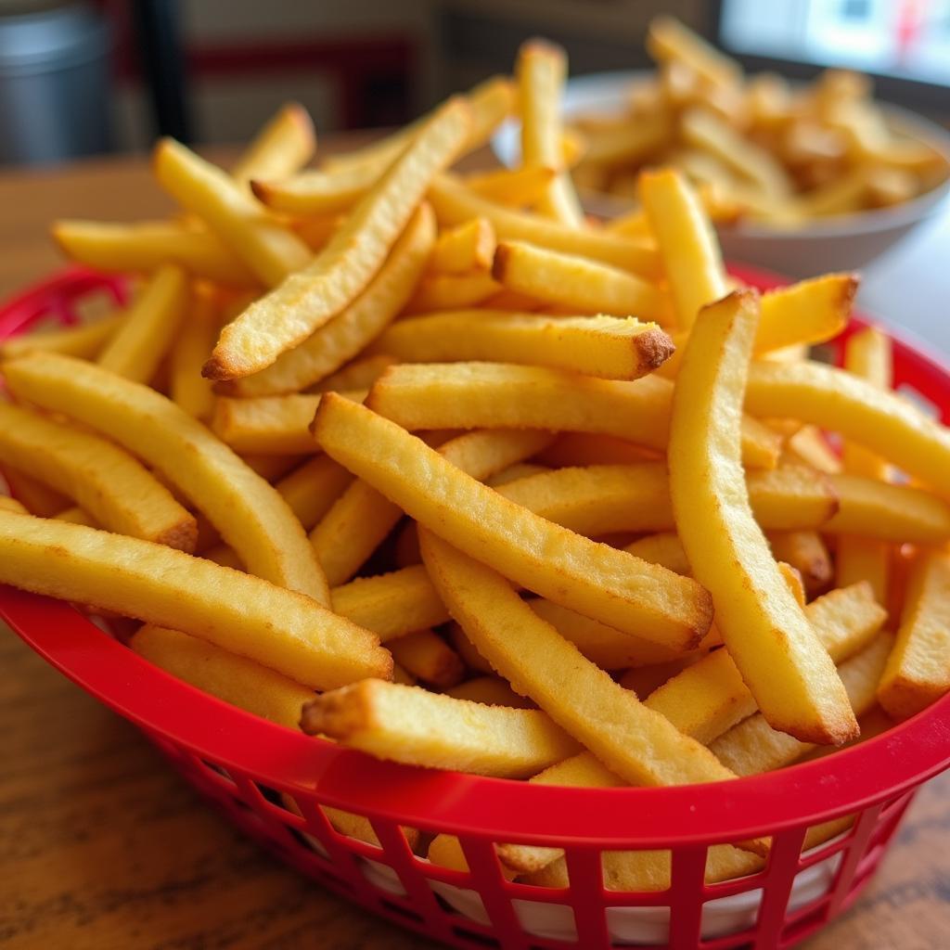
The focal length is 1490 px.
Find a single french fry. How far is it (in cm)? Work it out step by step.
Pixel: (740, 539)
Edges: (702, 311), (797, 737)
Size in the image = sqrt((797 - 702)**2 + (737 - 311)**2) = 436 px
True size ~ 7.8 cm
Distance from the camera = focal length * true size / size in the image = 1490 * 7.8 / 436 = 26.7 cm
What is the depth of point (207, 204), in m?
0.341
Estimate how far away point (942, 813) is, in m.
0.314
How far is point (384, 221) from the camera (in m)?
0.312
